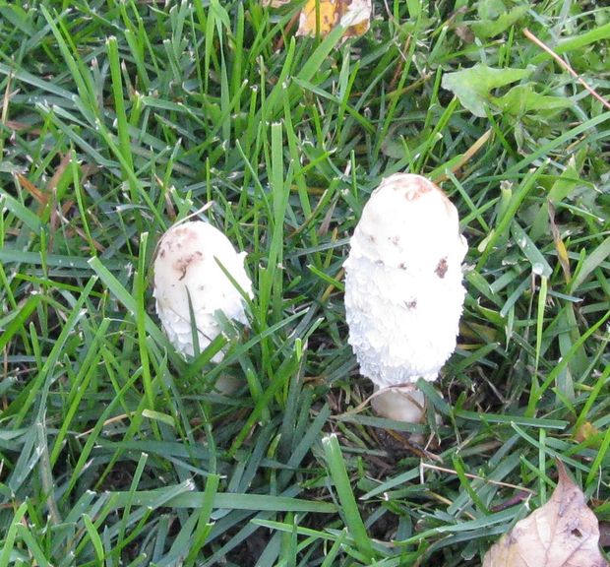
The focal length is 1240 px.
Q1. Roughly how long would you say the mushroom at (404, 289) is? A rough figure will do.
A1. It measures roughly 10 centimeters.

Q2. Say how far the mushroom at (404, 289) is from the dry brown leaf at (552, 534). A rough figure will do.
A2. Roughly 11 centimeters.

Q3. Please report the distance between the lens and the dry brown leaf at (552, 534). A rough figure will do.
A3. It's roughly 49 centimeters from the lens.

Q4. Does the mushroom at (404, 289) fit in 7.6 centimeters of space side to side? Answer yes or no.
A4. yes

